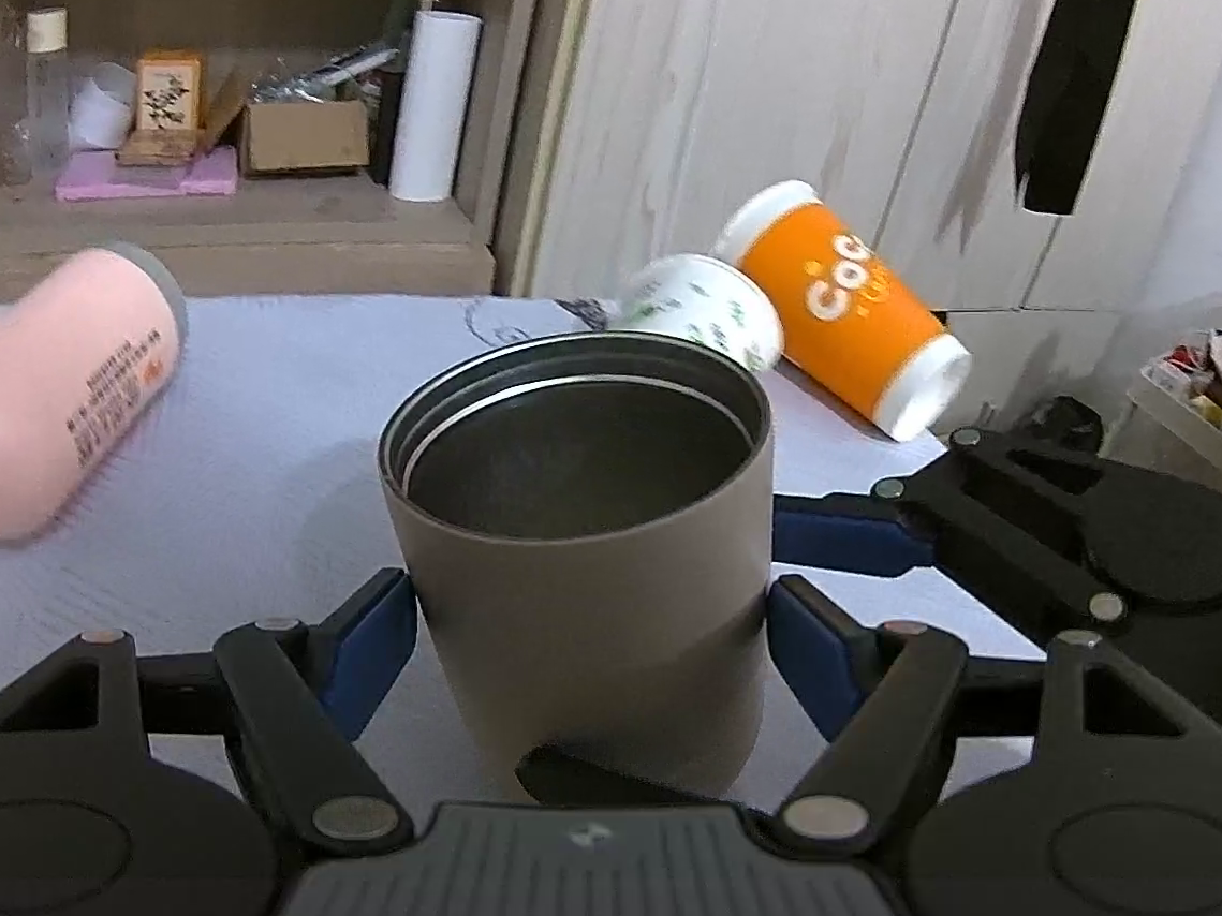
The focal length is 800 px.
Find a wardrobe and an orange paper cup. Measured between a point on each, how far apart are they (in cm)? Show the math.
Wardrobe: pixel (763, 5), depth ≈ 60.3 cm
Orange paper cup: pixel (857, 329), depth ≈ 37.5 cm
Gap in the image plane ≈ 29.7 cm
Depth gap = 60.3 − 37.5 = 22.8 cm
Straight-line distance = √(gap in the image plane² + depth gap²) = √(29.7² + 22.8²) = 37.4 cm
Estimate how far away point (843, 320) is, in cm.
38.0
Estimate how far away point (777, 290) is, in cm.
40.0
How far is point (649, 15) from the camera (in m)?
0.576
